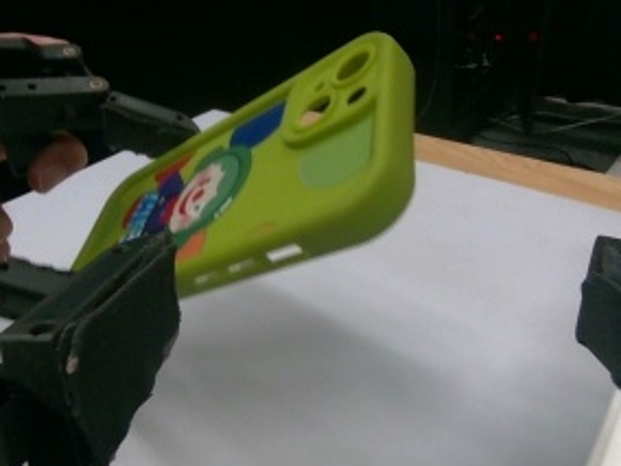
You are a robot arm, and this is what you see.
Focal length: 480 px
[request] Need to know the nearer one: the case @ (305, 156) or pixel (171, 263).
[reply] pixel (171, 263)
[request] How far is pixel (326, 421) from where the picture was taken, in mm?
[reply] 267 millimeters
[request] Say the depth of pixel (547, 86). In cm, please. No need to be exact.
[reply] 209 centimeters
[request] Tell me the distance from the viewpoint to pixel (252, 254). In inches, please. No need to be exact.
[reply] 5 inches
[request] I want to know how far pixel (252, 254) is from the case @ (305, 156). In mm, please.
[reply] 32 millimeters
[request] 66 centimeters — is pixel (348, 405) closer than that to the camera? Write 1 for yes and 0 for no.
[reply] 1
